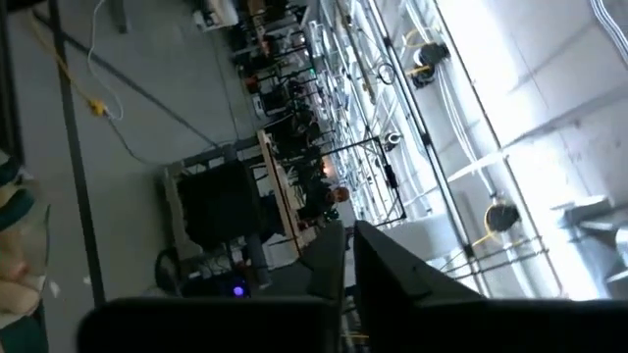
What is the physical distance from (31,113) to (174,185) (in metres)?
0.992

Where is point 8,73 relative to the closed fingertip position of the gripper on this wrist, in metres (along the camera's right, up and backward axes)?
(-0.433, 0.165, -0.323)

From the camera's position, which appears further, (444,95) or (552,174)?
(444,95)

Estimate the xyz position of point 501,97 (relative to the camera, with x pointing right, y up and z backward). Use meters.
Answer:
(1.851, 0.810, -3.117)

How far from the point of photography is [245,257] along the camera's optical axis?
8.885 ft

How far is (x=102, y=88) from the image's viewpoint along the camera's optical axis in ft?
6.941

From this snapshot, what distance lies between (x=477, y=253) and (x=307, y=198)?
190.3cm

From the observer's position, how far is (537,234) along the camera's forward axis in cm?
310.0

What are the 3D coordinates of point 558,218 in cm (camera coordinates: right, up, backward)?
(222.6, -35.6, -286.5)

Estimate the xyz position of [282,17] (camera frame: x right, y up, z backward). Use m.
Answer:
(-0.525, 2.569, -4.993)

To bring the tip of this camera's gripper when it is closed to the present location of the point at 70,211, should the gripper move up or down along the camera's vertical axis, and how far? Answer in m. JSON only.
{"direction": "down", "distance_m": 0.138}

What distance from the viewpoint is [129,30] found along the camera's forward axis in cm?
272.8

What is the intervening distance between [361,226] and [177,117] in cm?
342.3

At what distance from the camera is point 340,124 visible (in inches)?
188.97

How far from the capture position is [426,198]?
13.089ft

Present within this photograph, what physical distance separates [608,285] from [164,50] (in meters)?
4.701

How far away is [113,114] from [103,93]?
0.473 feet

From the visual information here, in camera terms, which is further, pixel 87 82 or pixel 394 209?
pixel 394 209

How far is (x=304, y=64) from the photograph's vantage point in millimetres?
4928

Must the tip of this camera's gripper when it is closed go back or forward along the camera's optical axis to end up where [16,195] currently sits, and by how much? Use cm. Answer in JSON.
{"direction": "forward", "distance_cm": 14.0}

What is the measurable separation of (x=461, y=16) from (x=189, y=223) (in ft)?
10.926

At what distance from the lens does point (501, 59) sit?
9.799 ft

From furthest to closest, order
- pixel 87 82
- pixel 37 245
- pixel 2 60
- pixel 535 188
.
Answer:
pixel 535 188, pixel 87 82, pixel 2 60, pixel 37 245

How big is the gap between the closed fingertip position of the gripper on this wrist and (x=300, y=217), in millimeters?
2971

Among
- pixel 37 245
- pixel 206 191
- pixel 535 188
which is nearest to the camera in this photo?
pixel 37 245

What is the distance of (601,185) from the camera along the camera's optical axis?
2.465 metres

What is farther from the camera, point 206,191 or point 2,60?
point 206,191
